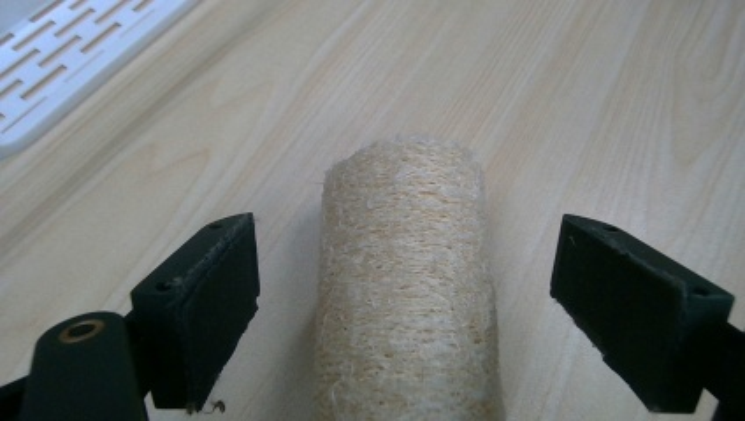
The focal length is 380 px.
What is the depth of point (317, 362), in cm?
9.4
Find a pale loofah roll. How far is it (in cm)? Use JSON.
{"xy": [406, 330], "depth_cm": 8.3}
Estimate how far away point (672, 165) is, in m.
0.153
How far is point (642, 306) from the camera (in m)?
0.070
